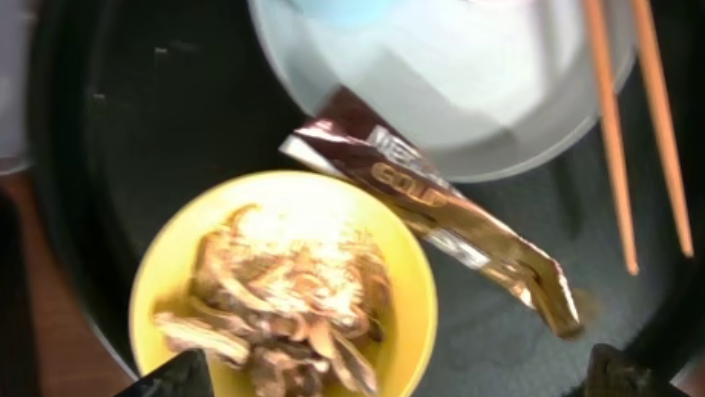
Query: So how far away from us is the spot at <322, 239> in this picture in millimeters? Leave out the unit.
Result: 238
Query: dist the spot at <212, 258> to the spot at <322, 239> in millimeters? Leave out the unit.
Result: 49
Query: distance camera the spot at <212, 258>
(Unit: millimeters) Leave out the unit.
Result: 226
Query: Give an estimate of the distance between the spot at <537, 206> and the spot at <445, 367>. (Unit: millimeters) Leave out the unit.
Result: 98
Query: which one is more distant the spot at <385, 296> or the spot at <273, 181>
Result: spot at <385, 296>
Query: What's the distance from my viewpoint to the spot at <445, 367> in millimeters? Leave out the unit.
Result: 258
